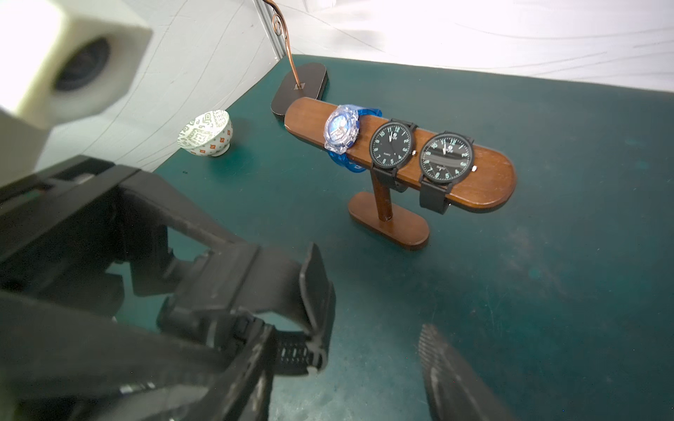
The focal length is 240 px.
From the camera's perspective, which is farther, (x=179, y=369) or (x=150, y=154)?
(x=150, y=154)

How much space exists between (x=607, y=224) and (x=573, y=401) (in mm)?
197

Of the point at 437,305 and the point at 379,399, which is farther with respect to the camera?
the point at 437,305

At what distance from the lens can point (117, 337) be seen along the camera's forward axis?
0.254ft

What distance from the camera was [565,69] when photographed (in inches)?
17.12

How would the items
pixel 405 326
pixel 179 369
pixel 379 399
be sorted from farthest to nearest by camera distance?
pixel 405 326 → pixel 379 399 → pixel 179 369

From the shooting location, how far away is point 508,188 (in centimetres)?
17.0

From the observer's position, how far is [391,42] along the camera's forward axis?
58.2cm

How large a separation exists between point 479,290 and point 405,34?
541mm

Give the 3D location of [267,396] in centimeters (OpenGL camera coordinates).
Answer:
(-2.9, -6.6, -8.8)

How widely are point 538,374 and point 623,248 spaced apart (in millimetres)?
174

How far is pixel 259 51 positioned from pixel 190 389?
0.835 metres

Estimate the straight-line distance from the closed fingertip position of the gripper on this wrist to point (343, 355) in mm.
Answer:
203

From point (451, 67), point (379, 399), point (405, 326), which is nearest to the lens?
point (379, 399)

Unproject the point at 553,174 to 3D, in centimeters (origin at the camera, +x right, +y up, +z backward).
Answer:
(29.8, 4.0, -33.7)

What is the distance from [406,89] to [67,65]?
0.557 m

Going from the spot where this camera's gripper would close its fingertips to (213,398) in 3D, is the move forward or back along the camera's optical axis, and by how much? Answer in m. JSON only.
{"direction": "back", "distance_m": 0.035}

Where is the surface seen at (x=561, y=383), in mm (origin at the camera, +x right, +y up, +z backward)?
(200, -155, -218)

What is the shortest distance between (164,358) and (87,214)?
2.36 inches

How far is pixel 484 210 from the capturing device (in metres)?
0.176

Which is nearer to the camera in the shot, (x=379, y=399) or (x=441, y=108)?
(x=379, y=399)

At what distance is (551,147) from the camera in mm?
363

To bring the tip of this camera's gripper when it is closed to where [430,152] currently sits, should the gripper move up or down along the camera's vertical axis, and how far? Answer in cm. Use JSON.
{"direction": "up", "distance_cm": 9.0}

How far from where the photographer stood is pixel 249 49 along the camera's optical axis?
0.697m

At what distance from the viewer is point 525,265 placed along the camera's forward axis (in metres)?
0.280

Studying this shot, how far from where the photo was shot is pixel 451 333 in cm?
25.8

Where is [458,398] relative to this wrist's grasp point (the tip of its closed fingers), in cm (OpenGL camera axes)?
(3.1, 0.1, 3.0)
